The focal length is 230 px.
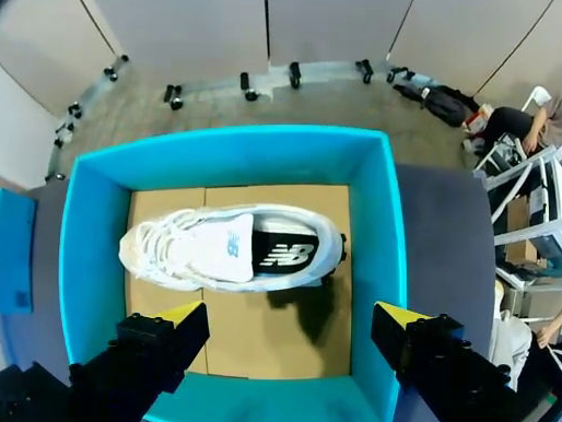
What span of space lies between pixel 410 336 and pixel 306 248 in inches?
7.43

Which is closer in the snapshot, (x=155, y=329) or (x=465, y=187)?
(x=155, y=329)

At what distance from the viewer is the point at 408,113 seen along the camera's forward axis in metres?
1.284

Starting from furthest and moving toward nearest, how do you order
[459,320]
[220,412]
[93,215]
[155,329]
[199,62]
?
[199,62] > [459,320] > [93,215] > [220,412] > [155,329]

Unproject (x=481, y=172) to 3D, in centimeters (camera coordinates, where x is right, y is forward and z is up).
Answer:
(41.9, 34.3, 8.9)

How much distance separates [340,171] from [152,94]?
5.705 ft

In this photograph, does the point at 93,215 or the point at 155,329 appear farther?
the point at 93,215

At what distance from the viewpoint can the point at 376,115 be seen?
1.272m

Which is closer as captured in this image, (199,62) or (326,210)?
(326,210)

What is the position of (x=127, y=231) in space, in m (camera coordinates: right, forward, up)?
(-0.256, 0.321, -0.030)

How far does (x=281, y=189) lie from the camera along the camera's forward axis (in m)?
0.330

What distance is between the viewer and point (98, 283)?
0.783ft

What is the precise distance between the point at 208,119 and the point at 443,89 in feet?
5.766

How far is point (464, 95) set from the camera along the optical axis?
123.2cm

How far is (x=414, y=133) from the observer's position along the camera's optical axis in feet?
4.070

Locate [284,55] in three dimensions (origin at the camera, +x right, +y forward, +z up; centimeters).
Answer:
(1.3, 114.6, 93.0)

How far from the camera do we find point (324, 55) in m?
1.187

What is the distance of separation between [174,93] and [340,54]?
1113 mm

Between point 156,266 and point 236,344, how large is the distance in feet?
0.521

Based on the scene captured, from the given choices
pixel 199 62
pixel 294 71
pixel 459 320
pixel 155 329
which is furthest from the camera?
pixel 294 71

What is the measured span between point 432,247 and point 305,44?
1291 mm

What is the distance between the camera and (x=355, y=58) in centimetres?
122.8

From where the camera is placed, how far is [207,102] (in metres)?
1.325
